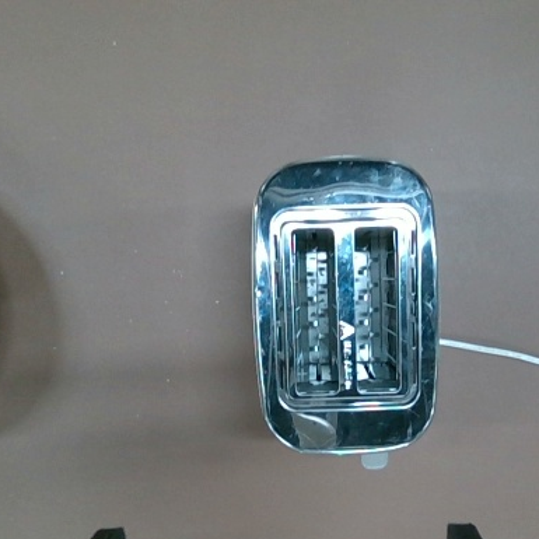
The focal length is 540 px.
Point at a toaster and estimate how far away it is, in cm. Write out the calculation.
Position in the image: (343, 307)
Endpoints: (345, 158), (345, 452)
Apparent size = 452 - 158 = 294 px
Physical size ≈ 24.1 cm
Distance from the camera = focal length * physical size / apparent size = 540 * 24.1 / 294 = 44.3 cm
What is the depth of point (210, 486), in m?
0.64
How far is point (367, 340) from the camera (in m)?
0.47
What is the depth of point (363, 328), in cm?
47.2
